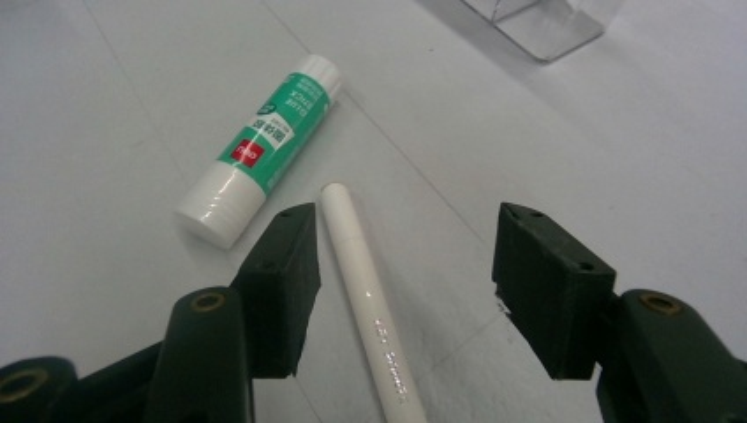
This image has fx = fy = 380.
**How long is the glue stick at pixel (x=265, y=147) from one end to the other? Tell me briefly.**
I make the glue stick at pixel (x=265, y=147) about 3.8 in.

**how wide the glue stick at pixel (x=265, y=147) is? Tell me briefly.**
Around 1.0 in across.

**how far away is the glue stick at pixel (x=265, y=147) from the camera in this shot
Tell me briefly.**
Its depth is about 6.1 in.

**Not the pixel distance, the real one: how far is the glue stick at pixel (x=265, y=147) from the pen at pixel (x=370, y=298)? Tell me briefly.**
~2.9 in

